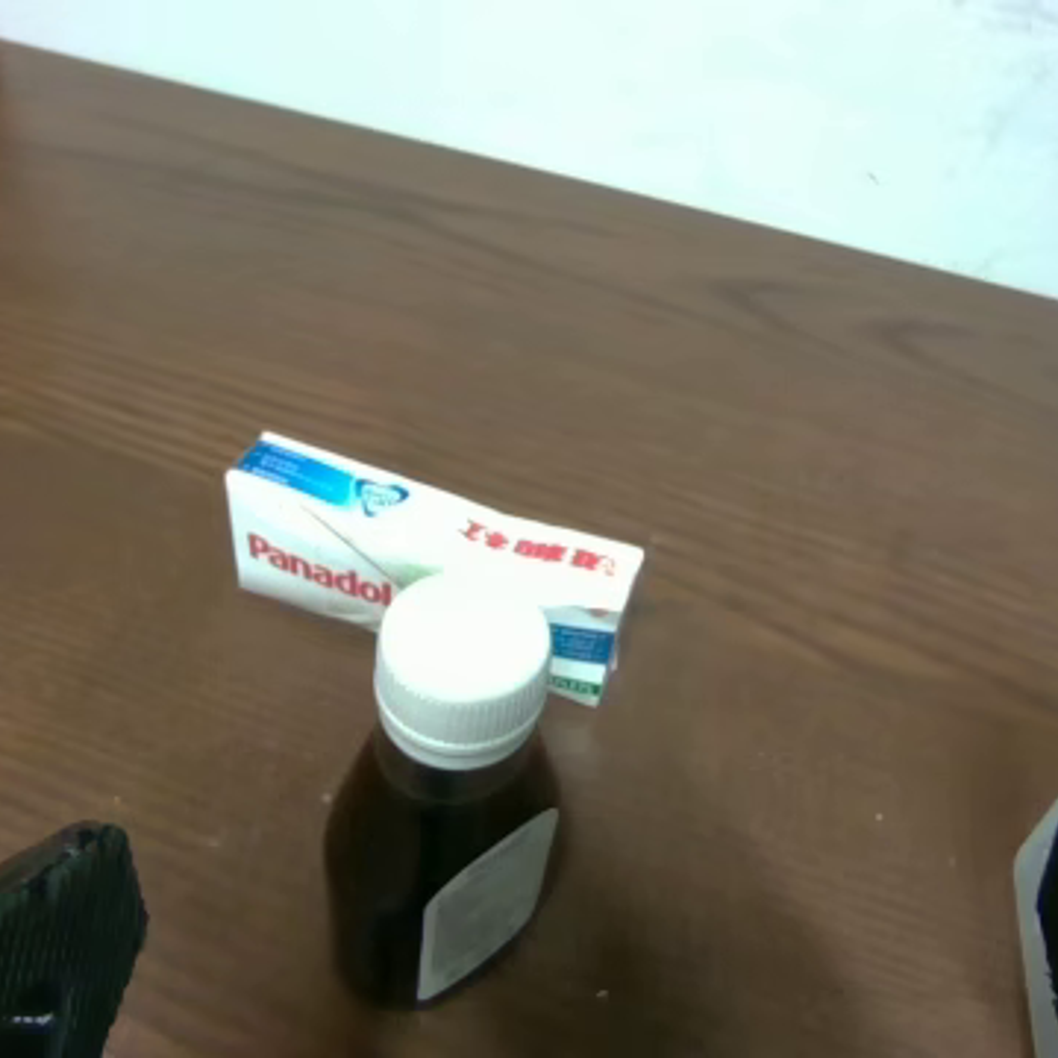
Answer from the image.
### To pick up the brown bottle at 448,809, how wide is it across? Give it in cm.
It's about 4 centimeters across.

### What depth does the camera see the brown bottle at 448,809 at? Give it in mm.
That's 171 millimeters.

